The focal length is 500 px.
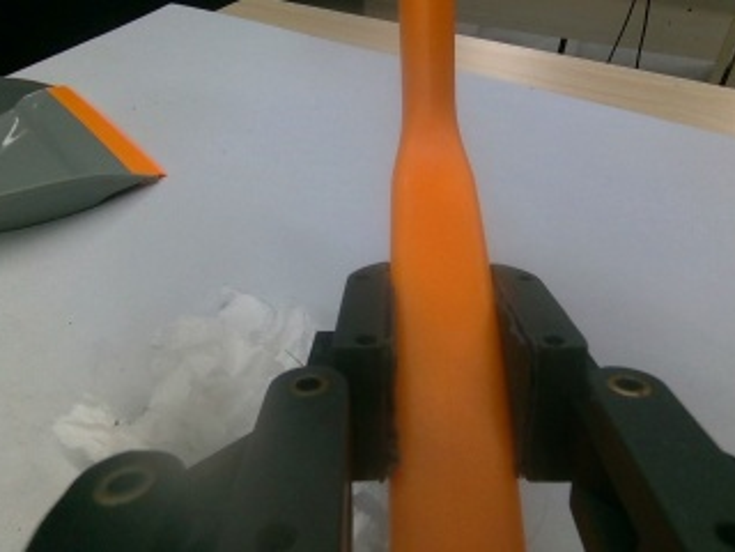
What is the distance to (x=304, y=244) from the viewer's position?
0.805ft

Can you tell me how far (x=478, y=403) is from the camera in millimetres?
80

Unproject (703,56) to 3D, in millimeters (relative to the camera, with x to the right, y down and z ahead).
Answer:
(806, -526, 1141)

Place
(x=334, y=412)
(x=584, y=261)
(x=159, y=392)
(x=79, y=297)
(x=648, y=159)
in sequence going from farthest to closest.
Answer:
(x=648, y=159) → (x=79, y=297) → (x=584, y=261) → (x=159, y=392) → (x=334, y=412)

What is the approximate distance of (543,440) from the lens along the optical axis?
0.246ft

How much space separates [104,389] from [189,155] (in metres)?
0.164

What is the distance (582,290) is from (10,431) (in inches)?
9.10

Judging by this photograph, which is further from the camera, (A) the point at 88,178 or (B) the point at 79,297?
(A) the point at 88,178

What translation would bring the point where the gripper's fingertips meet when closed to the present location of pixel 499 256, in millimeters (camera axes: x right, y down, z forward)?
(45, -17, 114)

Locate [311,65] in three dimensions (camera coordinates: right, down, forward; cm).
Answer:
(-4.3, -16.1, 38.5)

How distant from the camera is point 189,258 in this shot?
0.249 m

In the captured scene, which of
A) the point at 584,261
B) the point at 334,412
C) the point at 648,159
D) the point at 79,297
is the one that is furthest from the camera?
the point at 648,159

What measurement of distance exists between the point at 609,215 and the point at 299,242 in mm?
152

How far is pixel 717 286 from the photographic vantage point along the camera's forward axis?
199 millimetres

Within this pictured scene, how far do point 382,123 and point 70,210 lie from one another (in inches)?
7.36

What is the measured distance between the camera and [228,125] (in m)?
0.335

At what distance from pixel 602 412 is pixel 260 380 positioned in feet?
0.492

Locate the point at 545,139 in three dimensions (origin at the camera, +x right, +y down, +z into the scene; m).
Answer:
(0.104, -0.080, 0.284)

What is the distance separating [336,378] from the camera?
2.91 inches

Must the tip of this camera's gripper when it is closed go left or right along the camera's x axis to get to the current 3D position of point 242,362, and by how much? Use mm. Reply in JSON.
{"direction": "left", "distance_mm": 65}

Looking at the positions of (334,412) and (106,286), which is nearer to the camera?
(334,412)

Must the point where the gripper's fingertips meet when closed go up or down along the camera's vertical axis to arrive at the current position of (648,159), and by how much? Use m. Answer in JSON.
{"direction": "up", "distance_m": 0.071}

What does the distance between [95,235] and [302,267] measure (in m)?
0.120

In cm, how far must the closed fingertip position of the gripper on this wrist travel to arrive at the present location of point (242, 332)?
12.2

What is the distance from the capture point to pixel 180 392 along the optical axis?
19.3 centimetres

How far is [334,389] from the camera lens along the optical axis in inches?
2.79
